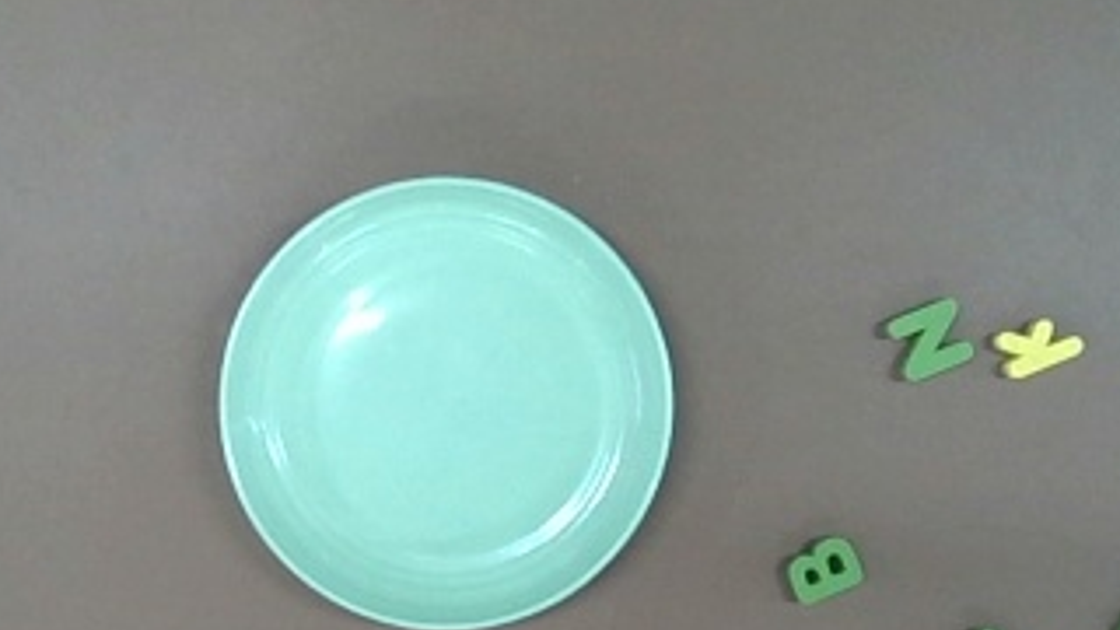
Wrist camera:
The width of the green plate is 19.8 cm.
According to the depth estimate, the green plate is 61.6 cm from the camera.
